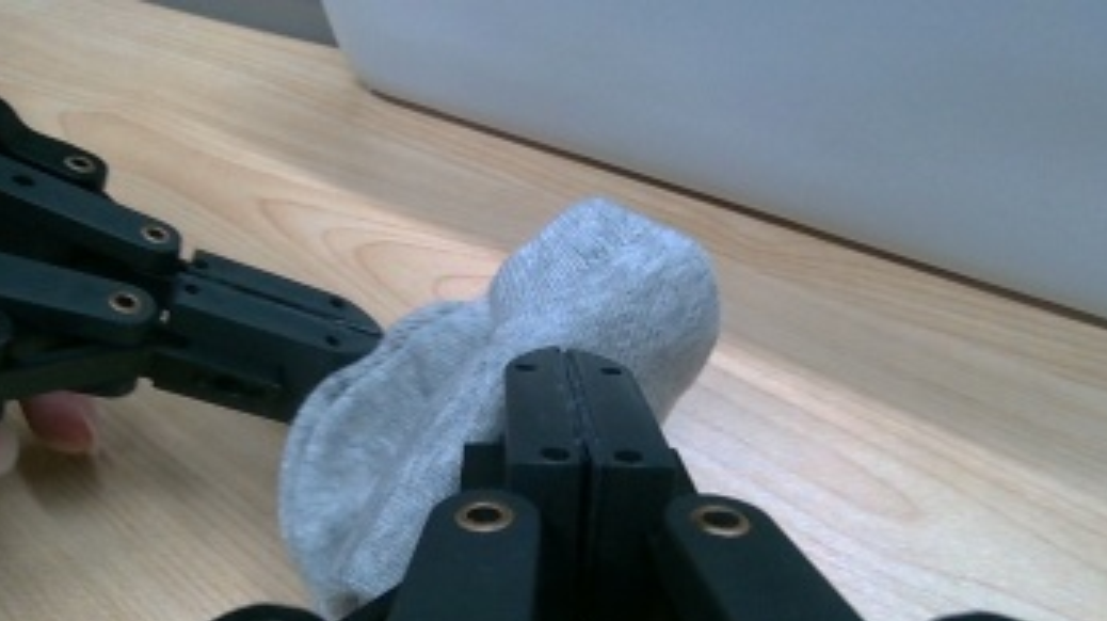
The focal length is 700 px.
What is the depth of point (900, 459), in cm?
14.1
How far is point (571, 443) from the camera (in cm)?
7.9
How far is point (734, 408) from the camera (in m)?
0.154
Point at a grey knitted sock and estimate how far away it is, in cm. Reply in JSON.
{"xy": [606, 289], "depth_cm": 9.3}
